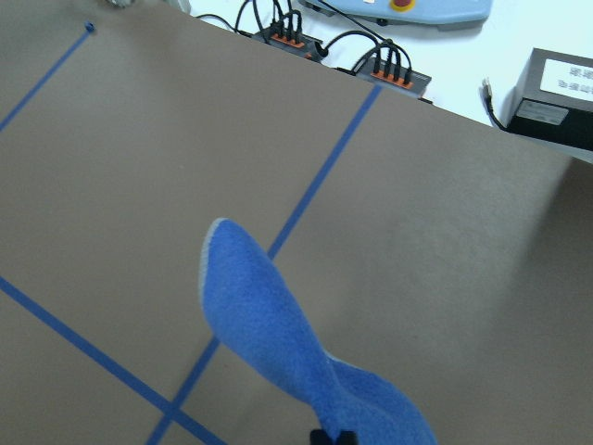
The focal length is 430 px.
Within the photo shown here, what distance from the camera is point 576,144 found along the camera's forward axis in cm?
52.8

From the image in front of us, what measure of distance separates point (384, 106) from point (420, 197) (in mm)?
119

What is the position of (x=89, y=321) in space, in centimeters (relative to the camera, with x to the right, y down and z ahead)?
(-20.6, 9.9, 42.3)

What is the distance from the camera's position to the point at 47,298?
17.29 inches

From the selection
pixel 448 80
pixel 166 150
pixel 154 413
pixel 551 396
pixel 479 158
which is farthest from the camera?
pixel 448 80

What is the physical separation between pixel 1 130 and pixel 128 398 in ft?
1.26

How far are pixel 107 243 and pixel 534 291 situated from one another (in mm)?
422

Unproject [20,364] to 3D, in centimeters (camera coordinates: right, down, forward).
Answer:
(-26.9, 14.0, 41.4)

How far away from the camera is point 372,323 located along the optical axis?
390 mm

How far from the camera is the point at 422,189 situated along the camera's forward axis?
0.44 meters

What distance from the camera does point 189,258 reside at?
1.437 ft

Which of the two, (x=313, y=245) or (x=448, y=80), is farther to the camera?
(x=448, y=80)

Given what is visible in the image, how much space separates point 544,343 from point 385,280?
14.2 centimetres

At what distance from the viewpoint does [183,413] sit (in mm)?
378

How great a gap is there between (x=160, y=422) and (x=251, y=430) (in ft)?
0.27

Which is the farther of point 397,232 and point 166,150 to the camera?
point 166,150

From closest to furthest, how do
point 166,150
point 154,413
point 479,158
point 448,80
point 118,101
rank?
point 154,413 < point 479,158 < point 166,150 < point 118,101 < point 448,80

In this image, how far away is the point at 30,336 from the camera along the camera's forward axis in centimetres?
42.5

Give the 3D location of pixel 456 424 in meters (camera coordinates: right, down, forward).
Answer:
(0.129, 0.166, 0.349)

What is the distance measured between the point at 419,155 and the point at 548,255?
0.16 m

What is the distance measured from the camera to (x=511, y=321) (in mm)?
375

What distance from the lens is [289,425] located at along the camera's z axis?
36.4 centimetres

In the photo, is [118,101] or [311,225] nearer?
[311,225]
